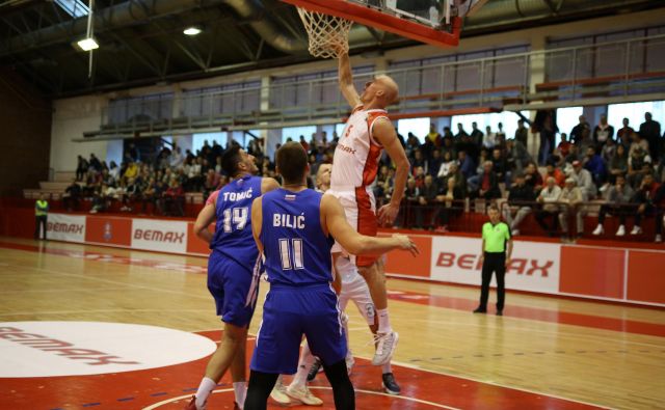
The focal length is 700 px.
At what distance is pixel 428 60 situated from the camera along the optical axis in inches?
974

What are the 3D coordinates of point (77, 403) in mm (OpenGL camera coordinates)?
(-1882, -1464, -5188)

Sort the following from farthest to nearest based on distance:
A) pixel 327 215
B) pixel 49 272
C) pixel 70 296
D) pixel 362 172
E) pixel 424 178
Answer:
pixel 424 178
pixel 49 272
pixel 70 296
pixel 362 172
pixel 327 215

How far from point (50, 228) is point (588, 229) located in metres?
22.3

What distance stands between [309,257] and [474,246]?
13498mm

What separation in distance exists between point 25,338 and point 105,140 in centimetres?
2909

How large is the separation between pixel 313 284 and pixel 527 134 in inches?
666

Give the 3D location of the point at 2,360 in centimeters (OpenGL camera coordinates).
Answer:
(-306, -145, -653)

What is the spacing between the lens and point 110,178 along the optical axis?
3120 centimetres

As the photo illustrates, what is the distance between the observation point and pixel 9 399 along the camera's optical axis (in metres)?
5.22

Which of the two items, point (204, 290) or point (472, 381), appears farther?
point (204, 290)

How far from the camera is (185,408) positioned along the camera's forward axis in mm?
4938

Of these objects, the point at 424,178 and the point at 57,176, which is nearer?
the point at 424,178

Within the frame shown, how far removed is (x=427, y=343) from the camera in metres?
8.90

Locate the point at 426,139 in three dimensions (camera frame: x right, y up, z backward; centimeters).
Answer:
(277, 193, -2075)

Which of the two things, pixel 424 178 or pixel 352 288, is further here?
pixel 424 178

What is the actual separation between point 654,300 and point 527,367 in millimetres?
8321

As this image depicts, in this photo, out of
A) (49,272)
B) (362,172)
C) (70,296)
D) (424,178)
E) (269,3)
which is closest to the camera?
(362,172)

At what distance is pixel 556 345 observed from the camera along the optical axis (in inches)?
365

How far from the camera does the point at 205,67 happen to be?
98.4ft

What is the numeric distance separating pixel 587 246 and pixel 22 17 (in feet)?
89.9

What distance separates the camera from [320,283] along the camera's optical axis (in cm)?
407

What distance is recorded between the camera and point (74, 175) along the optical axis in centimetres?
3681
